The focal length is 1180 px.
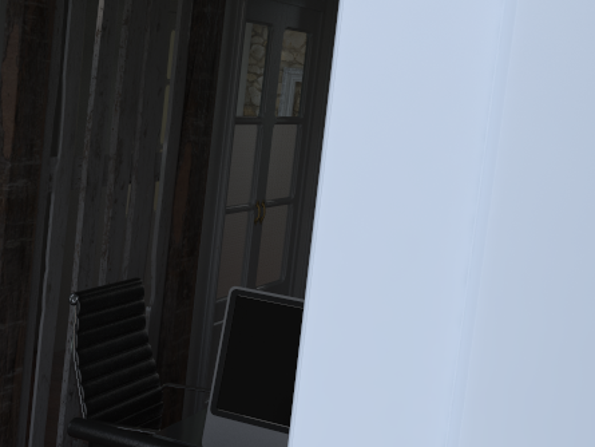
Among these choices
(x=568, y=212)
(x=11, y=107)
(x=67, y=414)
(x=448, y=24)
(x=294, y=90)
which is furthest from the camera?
(x=294, y=90)

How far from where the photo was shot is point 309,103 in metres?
6.14

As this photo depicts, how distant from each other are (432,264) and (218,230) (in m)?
4.82

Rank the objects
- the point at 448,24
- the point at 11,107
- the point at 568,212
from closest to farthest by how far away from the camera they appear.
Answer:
the point at 568,212 < the point at 448,24 < the point at 11,107

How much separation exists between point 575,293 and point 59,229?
3.83 metres

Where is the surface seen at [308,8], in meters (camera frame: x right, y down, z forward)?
(0.05, -1.07, 5.92)

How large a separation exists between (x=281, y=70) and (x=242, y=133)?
1.60 feet

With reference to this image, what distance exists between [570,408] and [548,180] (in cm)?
6

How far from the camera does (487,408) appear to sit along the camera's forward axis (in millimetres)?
349

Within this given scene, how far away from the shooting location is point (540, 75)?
0.34 metres

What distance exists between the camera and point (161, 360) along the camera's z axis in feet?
16.3

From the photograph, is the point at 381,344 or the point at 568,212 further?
the point at 381,344

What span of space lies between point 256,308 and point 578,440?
2.65m

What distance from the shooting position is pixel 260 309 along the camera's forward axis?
2977mm

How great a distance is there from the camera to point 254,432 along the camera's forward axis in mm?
2949

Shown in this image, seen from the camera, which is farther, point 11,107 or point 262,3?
point 262,3

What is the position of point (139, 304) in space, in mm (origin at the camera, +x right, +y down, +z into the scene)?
(-532, 274, 3975)

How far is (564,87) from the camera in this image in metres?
0.33

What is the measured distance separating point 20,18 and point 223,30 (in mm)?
1469

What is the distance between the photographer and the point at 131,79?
172 inches

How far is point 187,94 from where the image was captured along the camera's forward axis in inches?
190

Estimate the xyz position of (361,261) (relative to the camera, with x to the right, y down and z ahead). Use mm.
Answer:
(20, 12, 375)

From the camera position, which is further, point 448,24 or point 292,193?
point 292,193
